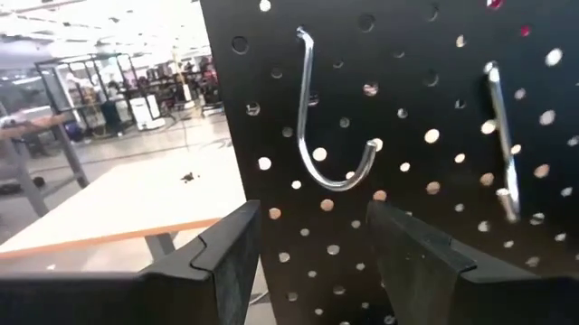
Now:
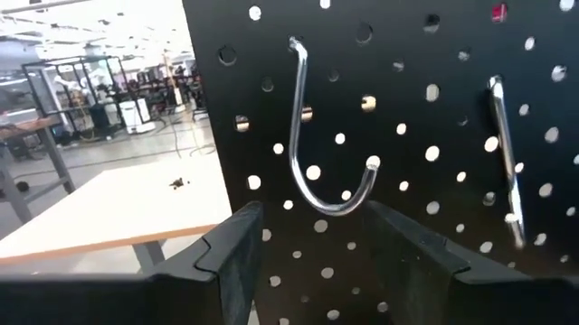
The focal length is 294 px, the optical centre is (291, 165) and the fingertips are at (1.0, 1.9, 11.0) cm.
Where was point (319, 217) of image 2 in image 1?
[325, 197]
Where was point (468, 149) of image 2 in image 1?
[466, 131]
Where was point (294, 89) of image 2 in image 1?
[301, 75]
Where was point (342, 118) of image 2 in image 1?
[346, 104]
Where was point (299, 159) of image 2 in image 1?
[307, 141]
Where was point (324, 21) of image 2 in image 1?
[329, 12]
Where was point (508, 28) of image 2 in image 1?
[504, 16]
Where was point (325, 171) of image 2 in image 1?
[330, 153]
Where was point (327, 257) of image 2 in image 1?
[333, 235]
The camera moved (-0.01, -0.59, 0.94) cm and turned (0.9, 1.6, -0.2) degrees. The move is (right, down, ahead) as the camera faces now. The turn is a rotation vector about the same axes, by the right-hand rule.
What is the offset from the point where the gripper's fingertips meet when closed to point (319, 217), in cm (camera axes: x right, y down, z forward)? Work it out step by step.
Same point in image 1: (325, 197)
Lens distortion: small
With the camera's turn undone = (325, 197) rotated by (-0.9, -1.6, 0.2) degrees = (317, 202)
Shift in y = 202 − 217 = -15 px
Pixels from centre = 202 − 165 = 37 px
Depth = (focal length × move down − pixels from centre × move ahead) ÷ shift = (294 × (-0.59) − 37 × 0.94) ÷ (-15) = (-173.46 − 34.78) ÷ (-15) = -208.24 ÷ (-15) = 13.9 cm
Right of the camera = (x − centre x) × depth ÷ focal length = (319 − 291) × 13.9 ÷ 294 = 1.3 cm
Down from the camera = (y − centre y) × depth ÷ focal length = (217 − 165) × 13.9 ÷ 294 = 2.5 cm
Offset = (right, down, depth) − fingertips = (1.3, 2.5, 13.9) − (1.0, 1.9, 11.0) = (0.3, 0.6, 2.9) cm
Is that point where the fingertips would close? no
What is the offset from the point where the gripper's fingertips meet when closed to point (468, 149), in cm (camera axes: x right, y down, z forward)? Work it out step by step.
Same point in image 1: (466, 131)
Lens distortion: small
With the camera's turn undone = (466, 131) rotated by (-0.9, -1.6, 0.2) degrees = (455, 137)
Shift in x = 455 − 468 = -13 px
Pixels from centre = 455 − 291 = 164 px
Depth = (focal length × move right − pixels from centre × move ahead) ÷ shift = (294 × (-0.01) − 164 × 0.94) ÷ (-13) = (-2.94 − 154.16) ÷ (-13) = -157.1 ÷ (-13) = 12.1 cm
Right of the camera = (x − centre x) × depth ÷ focal length = (468 − 291) × 12.1 ÷ 294 = 7.3 cm
Down from the camera = (y − centre y) × depth ÷ focal length = (149 − 165) × 12.1 ÷ 294 = -0.7 cm
Offset = (right, down, depth) − fingertips = (7.3, -0.7, 12.1) − (1.0, 1.9, 11.0) = (6.3, -2.6, 1.1) cm
Is that point where the fingertips would close? no
